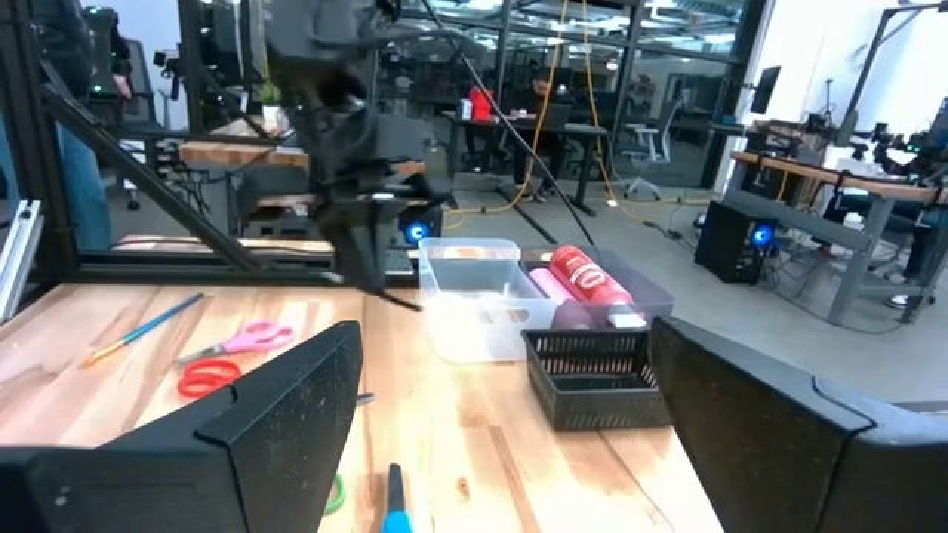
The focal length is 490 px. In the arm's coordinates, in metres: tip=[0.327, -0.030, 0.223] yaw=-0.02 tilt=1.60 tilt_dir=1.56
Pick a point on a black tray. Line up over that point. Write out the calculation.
Black tray: pixel (608, 394)
Where the gripper would land: below the image
Offset right in the image ~ 0.121 m
Offset up in the image ~ 0.268 m
Image right, in the arm's axes = (cos(yaw), sin(yaw)) = (cos(-0.02), sin(-0.02)) = (1.000, -0.020)
Image up, in the arm's axes = (-sin(yaw), cos(yaw)) = (0.020, 1.000)
Move = offset right * image right + offset up * image up = 0.121 * (1.000, -0.020) + 0.268 * (0.020, 1.000) = (0.126, 0.266) m
Goal = tip + move = (0.327, -0.030) + (0.126, 0.266) = (0.453, 0.236) m
Length of the move = sqrt(0.126**2 + 0.266**2) = 0.294 m
Already lined up (within 0.02 m)? 0.294 >= 0.02, so no
